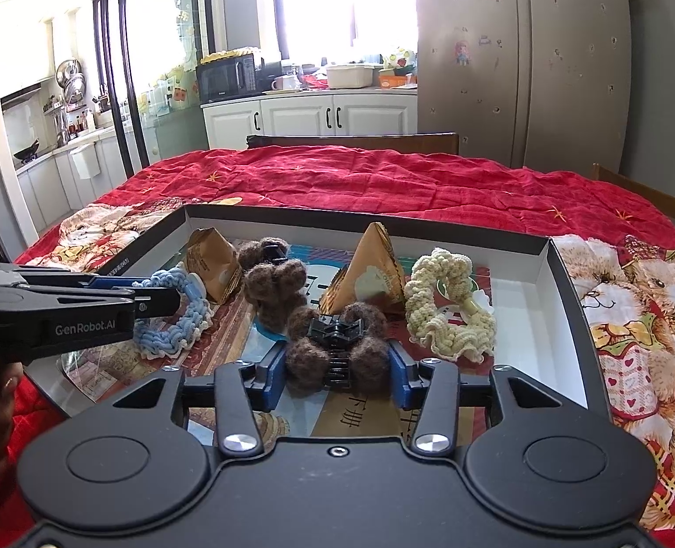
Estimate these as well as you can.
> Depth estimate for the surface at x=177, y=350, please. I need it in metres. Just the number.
0.18
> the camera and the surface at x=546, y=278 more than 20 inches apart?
No
